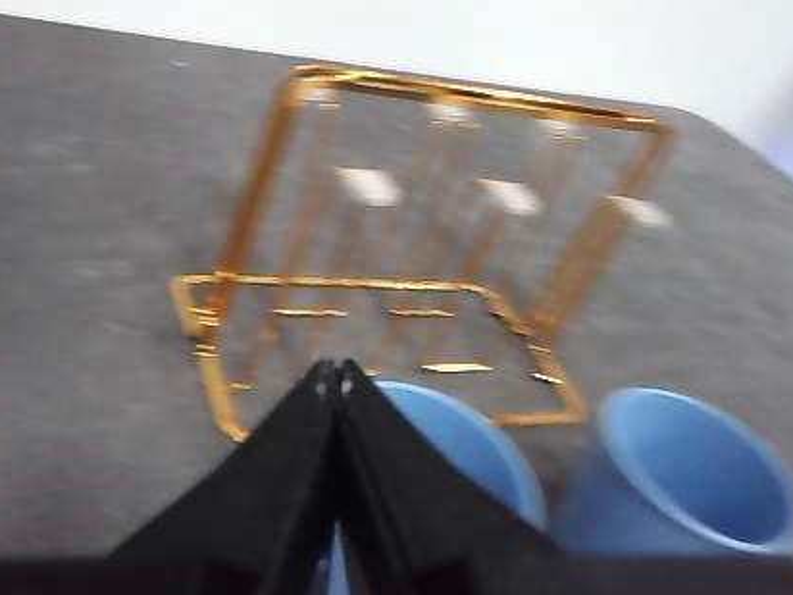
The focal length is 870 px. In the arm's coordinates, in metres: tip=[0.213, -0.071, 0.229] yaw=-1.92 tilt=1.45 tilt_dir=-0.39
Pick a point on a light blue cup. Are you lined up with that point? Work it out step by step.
Light blue cup: pixel (676, 482)
Going straight down, the gripper lands: below the image
Gap right in the image ≈ 0.208 m
Gap up in the image ≈ 0.185 m
Image right, in the arm's axes = (cos(yaw), sin(yaw)) = (cos(-1.92), sin(-1.92)) = (-0.342, -0.940)
Image up, in the arm's axes = (-sin(yaw), cos(yaw)) = (0.940, -0.342)
Move = gap right * image right + gap up * image up = 0.208 * (-0.342, -0.940) + 0.185 * (0.940, -0.342) = (0.103, -0.259) m
Goal = tip + move = (0.213, -0.071) + (0.103, -0.259) = (0.316, -0.330) m
Distance to move = sqrt(0.103^2 + (-0.259)^2) = 0.279 m
Lined up (within 0.02 m)? 0.279 >= 0.02, so no
